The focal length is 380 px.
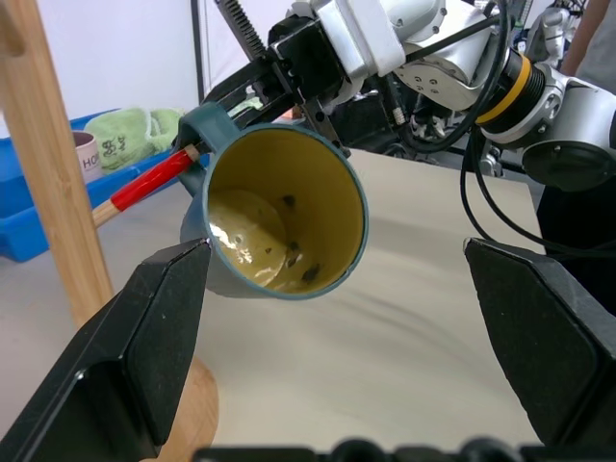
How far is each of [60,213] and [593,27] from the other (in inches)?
47.80

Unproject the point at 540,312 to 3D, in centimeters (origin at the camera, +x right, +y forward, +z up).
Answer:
(4.5, 7.2, -1.5)

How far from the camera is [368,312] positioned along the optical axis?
0.375m

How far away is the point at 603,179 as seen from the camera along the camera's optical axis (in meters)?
0.293

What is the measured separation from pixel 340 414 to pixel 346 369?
0.136 ft

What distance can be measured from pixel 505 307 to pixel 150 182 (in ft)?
0.560

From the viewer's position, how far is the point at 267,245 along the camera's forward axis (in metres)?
0.214

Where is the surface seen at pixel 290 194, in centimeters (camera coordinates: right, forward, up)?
(-0.9, 20.8, 2.1)

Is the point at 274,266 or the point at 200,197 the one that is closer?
the point at 200,197

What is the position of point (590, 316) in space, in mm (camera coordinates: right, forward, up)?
(48, 64, -14)

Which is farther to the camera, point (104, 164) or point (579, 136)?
point (104, 164)

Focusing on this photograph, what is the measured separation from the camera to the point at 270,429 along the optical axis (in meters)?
0.274

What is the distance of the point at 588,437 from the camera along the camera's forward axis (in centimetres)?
6.0

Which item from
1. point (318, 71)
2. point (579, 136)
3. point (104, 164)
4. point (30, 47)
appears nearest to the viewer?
point (30, 47)

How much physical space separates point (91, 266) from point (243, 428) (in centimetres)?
16.2

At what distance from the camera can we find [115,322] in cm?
6.3

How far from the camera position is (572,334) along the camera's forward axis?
0.064 meters

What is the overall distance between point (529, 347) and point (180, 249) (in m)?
0.078

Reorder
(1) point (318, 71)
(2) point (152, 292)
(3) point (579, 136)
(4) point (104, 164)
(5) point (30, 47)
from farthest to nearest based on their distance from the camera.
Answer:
(4) point (104, 164) > (3) point (579, 136) > (1) point (318, 71) > (5) point (30, 47) > (2) point (152, 292)

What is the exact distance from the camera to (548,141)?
289 millimetres

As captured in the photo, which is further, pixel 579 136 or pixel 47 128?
pixel 579 136

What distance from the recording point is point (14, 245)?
40.5 centimetres

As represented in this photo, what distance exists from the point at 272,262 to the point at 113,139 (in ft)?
1.657
